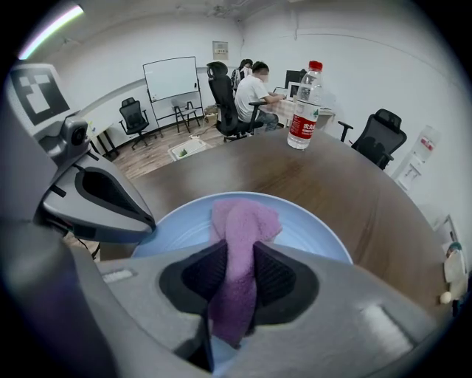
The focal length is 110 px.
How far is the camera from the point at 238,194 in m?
0.144

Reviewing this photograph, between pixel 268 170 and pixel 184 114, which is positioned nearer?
pixel 268 170

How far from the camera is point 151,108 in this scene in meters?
2.076

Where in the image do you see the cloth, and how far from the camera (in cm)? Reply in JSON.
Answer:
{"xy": [247, 218], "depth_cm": 10.9}

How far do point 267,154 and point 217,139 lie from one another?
2.145m

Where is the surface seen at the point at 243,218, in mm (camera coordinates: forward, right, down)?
(109, 6, 31)

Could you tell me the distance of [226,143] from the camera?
1.008ft

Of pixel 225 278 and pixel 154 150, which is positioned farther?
pixel 154 150

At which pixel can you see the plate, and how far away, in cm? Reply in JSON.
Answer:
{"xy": [313, 232], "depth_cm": 11.4}

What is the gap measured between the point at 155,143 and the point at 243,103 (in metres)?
2.228

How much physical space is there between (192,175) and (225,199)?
12.6 centimetres

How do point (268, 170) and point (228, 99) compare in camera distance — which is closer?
point (268, 170)

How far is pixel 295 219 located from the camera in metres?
0.128

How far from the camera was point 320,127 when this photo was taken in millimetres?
1793

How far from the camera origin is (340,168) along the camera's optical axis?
239 millimetres

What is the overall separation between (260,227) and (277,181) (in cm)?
12.4

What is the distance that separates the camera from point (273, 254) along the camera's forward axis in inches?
2.91

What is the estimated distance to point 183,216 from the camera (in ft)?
0.418

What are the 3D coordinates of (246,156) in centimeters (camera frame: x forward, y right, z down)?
(26.3, 2.2, -7.3)
